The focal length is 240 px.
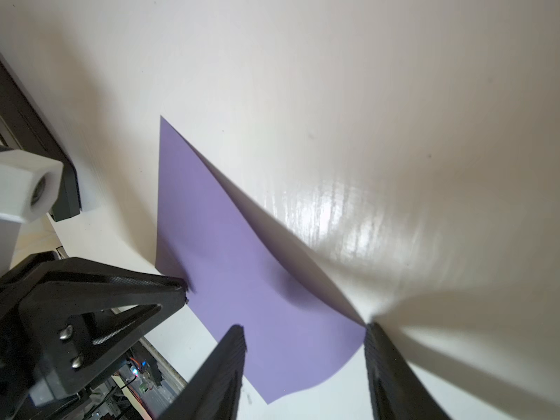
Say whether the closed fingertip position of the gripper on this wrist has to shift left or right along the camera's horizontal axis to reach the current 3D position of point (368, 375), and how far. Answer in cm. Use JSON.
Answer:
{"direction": "right", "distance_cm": 2.5}

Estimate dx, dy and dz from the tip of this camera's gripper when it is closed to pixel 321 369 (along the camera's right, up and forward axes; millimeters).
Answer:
(12, -28, 26)

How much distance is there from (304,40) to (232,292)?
5.10 inches

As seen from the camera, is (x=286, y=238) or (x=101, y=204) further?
(x=101, y=204)

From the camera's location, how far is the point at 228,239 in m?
0.128

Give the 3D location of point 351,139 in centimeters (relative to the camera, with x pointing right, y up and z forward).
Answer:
(2.1, 2.0, 6.7)

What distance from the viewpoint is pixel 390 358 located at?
0.074 metres

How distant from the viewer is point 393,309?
0.081 m

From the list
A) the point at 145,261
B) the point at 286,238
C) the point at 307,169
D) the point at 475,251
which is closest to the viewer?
the point at 475,251

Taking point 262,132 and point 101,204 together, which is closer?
point 262,132

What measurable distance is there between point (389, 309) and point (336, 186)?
0.047 m

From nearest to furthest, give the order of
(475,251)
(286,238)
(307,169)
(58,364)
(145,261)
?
(475,251)
(307,169)
(286,238)
(58,364)
(145,261)

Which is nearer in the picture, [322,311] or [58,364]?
[322,311]

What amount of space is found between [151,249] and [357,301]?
183 mm

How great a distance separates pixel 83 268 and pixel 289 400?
16.1cm

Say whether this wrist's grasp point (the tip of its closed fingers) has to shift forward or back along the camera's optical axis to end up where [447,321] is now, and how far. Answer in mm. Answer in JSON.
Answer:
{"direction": "back", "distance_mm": 25}

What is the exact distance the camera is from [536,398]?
6.2cm

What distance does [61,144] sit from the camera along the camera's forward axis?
0.826 ft

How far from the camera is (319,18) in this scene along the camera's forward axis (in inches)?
2.38

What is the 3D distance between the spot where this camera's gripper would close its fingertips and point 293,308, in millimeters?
22

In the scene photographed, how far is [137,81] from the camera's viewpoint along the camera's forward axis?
0.122 metres

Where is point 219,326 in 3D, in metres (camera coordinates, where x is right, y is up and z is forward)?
(-0.044, -0.081, 0.183)

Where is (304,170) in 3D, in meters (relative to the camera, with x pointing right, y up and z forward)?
(0.009, 0.013, 0.081)

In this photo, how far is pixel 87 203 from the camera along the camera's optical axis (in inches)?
11.14

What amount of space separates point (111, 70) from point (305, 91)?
12.1 centimetres

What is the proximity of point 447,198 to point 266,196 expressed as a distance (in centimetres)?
6.3

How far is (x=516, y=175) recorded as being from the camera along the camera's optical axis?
1.88 inches
